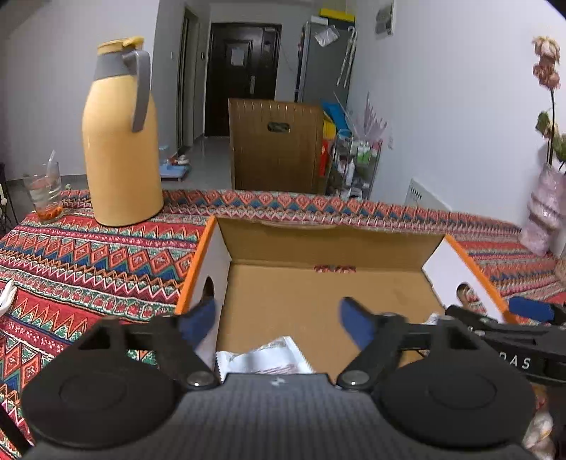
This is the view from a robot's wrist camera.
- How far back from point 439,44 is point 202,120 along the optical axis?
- 3215 millimeters.
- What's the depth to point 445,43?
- 900 millimeters.
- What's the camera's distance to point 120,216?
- 380 millimeters.
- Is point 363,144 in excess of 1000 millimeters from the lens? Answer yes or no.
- Yes.
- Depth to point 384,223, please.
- 492 millimeters.
